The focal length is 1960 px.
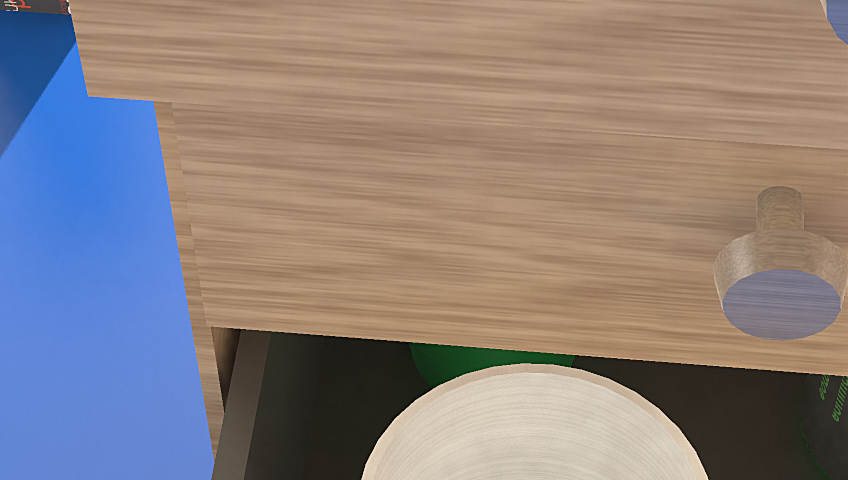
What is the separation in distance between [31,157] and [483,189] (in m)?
0.48

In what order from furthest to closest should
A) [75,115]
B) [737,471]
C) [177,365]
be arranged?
[75,115], [177,365], [737,471]

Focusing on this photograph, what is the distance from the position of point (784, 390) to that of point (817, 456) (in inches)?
1.22

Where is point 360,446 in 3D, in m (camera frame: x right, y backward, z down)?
(-0.020, -0.608, 0.064)

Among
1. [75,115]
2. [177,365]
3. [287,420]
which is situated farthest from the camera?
[75,115]

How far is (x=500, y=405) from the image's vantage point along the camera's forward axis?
0.54 m

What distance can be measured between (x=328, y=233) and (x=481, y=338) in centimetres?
5.0

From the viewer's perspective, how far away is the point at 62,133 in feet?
2.89

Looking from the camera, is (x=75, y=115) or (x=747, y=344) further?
(x=75, y=115)

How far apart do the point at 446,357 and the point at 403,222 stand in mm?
162

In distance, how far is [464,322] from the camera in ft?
1.52

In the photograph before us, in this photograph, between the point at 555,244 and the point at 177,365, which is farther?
the point at 177,365

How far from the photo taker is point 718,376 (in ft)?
2.04

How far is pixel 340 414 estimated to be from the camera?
0.61m

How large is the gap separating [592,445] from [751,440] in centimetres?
8.1

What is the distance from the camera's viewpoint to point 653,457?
20.88 inches

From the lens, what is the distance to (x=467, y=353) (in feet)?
1.92

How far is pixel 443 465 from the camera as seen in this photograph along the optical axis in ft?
1.81

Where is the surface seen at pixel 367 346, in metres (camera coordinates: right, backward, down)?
(-0.018, -0.632, 0.034)

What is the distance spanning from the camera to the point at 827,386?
0.57 m

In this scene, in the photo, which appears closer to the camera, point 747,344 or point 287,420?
point 747,344

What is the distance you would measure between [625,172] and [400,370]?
223mm

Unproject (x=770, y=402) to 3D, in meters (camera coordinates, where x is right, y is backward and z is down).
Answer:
(0.109, -0.617, 0.051)
